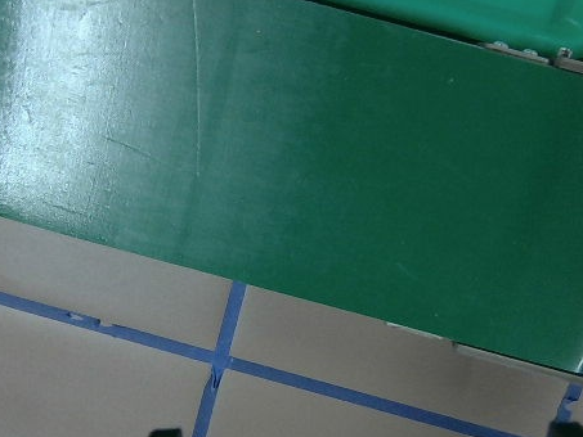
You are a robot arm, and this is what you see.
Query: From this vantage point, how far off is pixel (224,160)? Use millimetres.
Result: 313 millimetres
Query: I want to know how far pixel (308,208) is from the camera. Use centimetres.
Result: 31.5 centimetres
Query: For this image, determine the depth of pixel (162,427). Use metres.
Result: 0.444 metres
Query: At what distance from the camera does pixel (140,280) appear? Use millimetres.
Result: 415 millimetres
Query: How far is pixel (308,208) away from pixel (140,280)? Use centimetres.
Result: 15.8 centimetres
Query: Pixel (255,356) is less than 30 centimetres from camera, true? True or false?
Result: False
